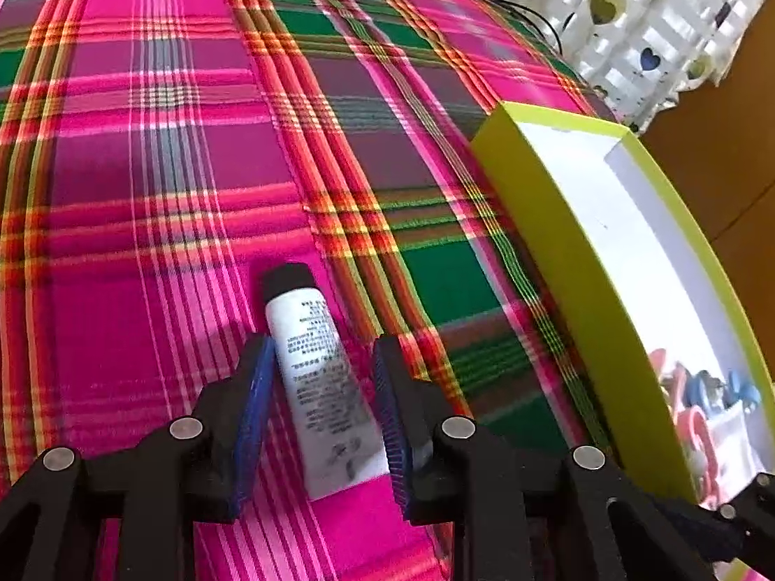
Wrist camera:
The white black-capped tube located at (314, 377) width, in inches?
That'd be about 0.8in.
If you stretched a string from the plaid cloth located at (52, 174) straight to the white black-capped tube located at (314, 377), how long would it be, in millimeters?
Best guess: 124mm.
